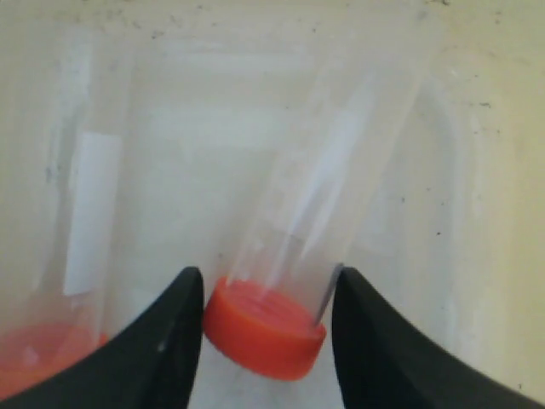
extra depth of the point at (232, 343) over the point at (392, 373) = 3.2 cm.
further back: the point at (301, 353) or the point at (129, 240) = The point at (129, 240).
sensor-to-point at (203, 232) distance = 15.0 cm.
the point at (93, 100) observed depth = 14.6 cm.
